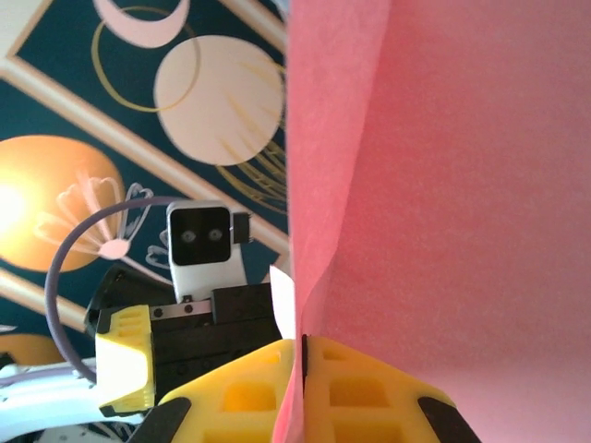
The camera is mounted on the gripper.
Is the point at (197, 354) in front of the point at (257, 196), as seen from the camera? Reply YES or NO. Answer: YES.
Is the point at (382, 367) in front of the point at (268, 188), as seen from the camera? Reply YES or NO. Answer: YES.
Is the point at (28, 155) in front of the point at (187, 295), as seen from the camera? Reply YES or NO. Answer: NO.
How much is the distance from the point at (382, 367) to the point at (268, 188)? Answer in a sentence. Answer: The real-world distance between the point at (382, 367) and the point at (268, 188) is approximately 71.8 cm.
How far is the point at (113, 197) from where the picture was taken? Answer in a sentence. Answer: Along the camera's viewing axis, the point at (113, 197) is 70.4 cm out.
